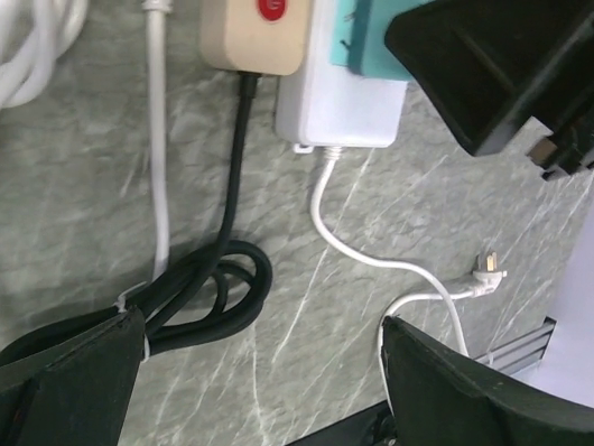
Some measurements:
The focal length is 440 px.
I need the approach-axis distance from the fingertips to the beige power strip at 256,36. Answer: 13.6 centimetres.
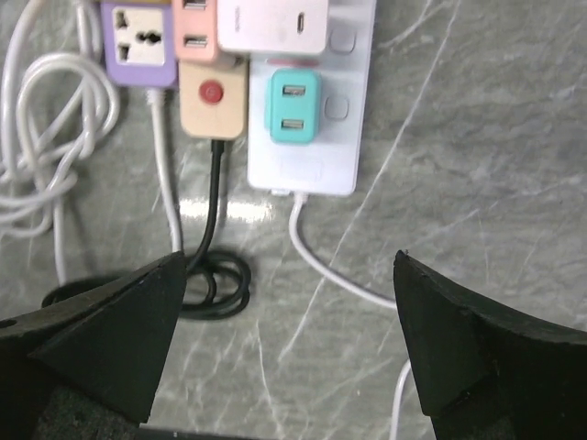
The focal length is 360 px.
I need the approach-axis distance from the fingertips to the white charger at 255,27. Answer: 10.6 centimetres.
